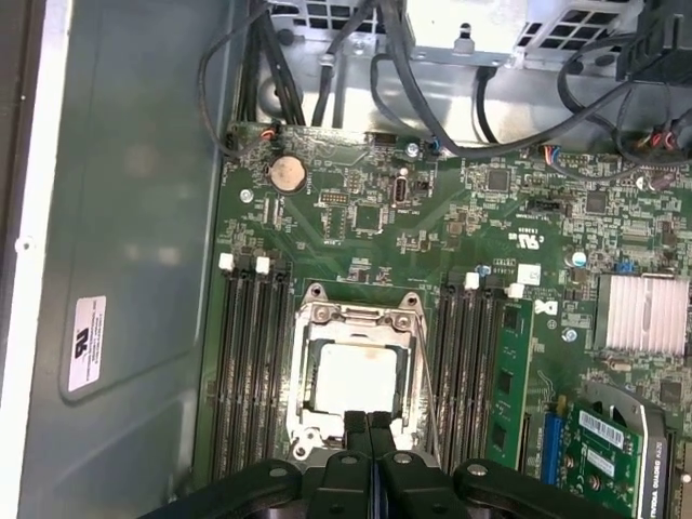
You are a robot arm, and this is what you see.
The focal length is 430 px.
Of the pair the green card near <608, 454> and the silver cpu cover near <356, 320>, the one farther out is the silver cpu cover.
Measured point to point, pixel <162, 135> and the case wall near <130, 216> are 4.2 centimeters apart.
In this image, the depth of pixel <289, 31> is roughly 26.4 centimeters.
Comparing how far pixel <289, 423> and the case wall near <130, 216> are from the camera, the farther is pixel <289, 423>.
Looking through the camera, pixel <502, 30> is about 17.0 centimeters away.
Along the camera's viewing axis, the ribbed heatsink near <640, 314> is 23.5 centimeters out.
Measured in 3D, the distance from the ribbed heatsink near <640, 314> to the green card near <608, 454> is 8.5 centimeters.
